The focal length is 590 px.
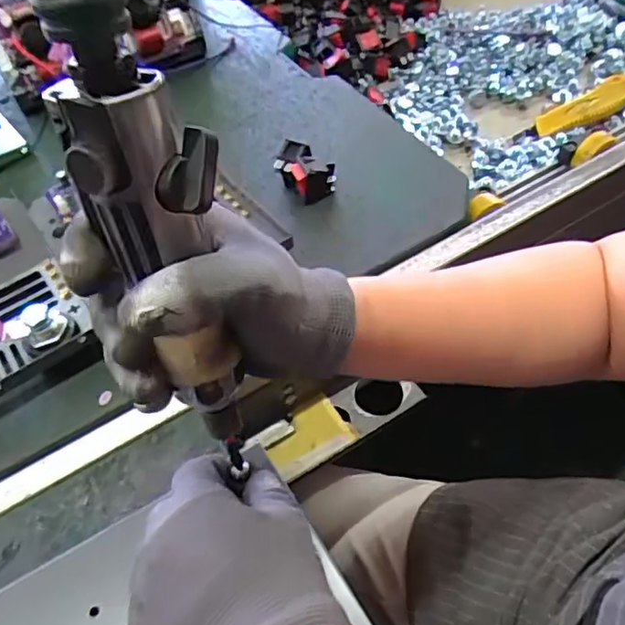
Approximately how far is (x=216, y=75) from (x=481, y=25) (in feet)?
1.304

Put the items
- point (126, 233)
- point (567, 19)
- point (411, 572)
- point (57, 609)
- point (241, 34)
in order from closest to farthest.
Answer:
1. point (126, 233)
2. point (57, 609)
3. point (411, 572)
4. point (241, 34)
5. point (567, 19)

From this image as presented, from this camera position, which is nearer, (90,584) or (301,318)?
(301,318)

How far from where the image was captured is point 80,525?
1.165 ft

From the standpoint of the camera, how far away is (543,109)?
702 mm

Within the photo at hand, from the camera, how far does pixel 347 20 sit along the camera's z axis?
77.9cm

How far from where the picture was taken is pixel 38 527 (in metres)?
0.357

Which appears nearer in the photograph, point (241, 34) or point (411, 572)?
point (411, 572)

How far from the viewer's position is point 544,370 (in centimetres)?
34.7

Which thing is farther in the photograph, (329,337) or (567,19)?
(567,19)

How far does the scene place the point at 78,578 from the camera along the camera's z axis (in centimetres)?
32.1

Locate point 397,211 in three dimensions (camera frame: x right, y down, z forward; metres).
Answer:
(0.073, -0.086, 0.500)

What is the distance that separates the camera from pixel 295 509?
294 millimetres

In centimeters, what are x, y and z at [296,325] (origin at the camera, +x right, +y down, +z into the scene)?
(-0.7, 0.6, 25.1)

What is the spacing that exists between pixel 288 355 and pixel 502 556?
0.958 ft

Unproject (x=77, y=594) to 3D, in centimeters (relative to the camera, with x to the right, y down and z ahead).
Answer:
(-12.6, 15.1, 31.6)

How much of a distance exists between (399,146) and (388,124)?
3.7 centimetres

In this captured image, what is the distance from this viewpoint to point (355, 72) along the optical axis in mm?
746

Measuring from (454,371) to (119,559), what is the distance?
21.4cm

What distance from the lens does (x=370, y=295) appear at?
0.290m

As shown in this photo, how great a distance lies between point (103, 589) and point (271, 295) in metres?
0.202

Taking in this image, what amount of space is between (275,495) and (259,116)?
419 mm

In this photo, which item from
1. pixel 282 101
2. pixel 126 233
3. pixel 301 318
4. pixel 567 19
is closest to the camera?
pixel 126 233
